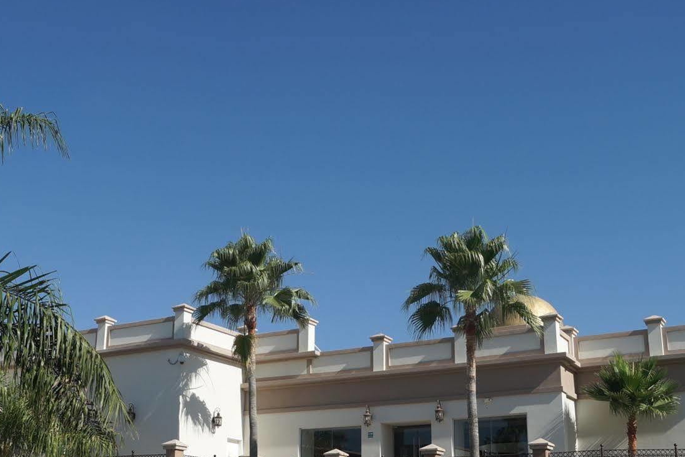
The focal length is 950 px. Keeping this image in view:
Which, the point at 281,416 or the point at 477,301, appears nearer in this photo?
the point at 477,301

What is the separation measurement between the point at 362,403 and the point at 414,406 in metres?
1.81

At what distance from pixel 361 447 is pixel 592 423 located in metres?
7.23

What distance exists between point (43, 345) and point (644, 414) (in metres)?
20.4

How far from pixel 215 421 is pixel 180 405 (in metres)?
1.60

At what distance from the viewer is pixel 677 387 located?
28.2 metres

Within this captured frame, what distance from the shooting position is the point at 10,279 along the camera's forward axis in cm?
1305

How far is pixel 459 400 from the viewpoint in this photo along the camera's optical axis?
29713 mm

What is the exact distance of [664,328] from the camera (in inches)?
1134

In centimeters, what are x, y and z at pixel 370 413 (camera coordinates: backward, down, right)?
(-3073, 603, 90)

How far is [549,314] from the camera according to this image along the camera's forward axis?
98.8 feet

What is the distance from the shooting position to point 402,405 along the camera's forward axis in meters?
30.6

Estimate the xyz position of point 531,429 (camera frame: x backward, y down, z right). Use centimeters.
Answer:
(-2848, 601, 560)

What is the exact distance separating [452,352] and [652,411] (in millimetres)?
6099

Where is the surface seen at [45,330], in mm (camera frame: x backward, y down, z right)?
(-12784, 1403, -4096)

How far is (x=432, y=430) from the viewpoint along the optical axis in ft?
98.4

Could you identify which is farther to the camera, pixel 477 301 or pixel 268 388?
pixel 268 388

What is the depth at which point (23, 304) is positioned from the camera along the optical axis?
1284 centimetres

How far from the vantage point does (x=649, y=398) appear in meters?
27.2

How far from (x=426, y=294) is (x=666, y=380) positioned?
7239 millimetres
